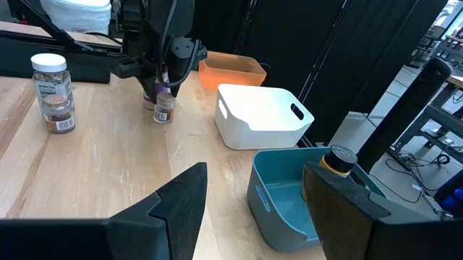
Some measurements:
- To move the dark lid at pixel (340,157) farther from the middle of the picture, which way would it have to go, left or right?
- Right.
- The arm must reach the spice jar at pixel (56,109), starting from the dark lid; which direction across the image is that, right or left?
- Left.
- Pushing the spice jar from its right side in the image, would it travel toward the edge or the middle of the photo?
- The edge.
